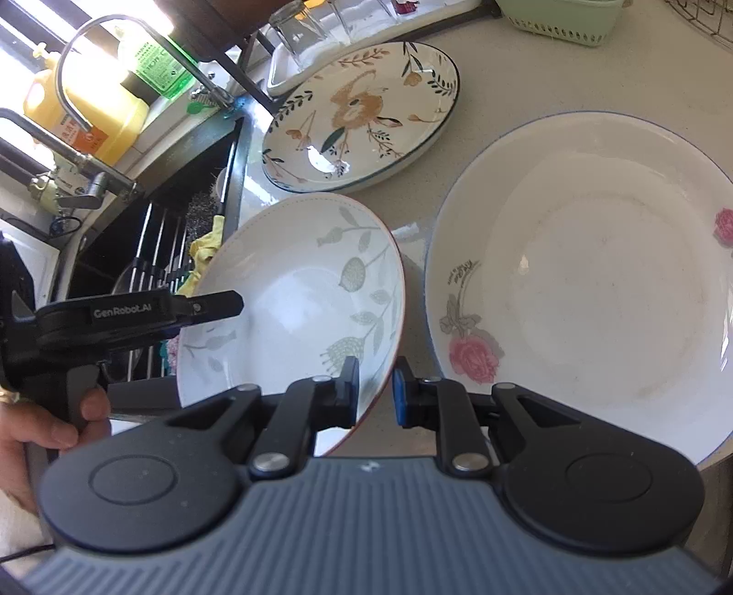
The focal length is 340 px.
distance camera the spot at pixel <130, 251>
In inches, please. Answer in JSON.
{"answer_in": 24.8}
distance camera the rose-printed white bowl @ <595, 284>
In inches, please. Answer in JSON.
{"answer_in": 6.1}
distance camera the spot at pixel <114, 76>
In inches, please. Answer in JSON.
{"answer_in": 18.1}
